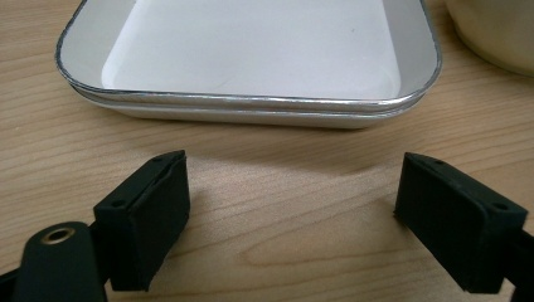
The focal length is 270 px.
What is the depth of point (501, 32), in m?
0.120
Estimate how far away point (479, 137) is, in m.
0.119
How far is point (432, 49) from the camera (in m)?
0.108
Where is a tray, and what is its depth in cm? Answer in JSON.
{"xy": [318, 63], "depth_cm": 13.0}
